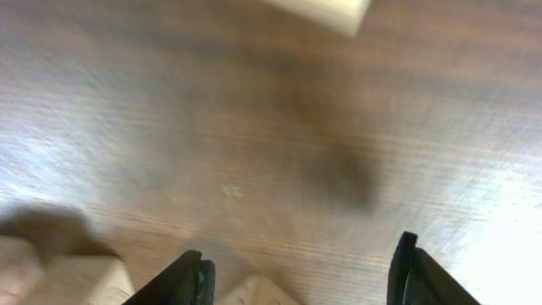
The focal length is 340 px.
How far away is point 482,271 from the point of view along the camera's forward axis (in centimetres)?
10.6

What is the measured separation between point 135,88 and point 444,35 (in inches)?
3.35

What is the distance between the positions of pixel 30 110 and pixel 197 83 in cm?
5.8

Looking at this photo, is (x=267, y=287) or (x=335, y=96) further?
(x=267, y=287)

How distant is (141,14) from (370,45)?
0.061 m

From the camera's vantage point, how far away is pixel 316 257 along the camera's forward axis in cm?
11.5

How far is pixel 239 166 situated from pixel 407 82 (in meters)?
0.054

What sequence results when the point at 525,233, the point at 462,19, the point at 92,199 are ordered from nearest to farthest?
the point at 462,19
the point at 525,233
the point at 92,199

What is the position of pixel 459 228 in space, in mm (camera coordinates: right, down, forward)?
(58, 23, 101)

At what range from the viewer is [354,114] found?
92 mm

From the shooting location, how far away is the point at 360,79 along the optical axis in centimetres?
8.8

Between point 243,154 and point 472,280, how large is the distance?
8.6cm

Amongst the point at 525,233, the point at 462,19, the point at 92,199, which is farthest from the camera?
the point at 92,199

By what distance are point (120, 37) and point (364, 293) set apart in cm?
11.3

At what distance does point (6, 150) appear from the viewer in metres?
0.118

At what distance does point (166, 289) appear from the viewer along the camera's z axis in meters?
0.069

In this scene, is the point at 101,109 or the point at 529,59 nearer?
the point at 529,59

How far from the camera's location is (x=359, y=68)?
3.41 inches

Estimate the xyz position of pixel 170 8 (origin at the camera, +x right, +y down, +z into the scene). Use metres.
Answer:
(-0.026, -0.038, 0.088)

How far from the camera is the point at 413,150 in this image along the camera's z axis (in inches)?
3.68

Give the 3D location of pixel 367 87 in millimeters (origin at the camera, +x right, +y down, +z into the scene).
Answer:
(26, -17, 88)

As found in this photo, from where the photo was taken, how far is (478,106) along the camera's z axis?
3.36 inches
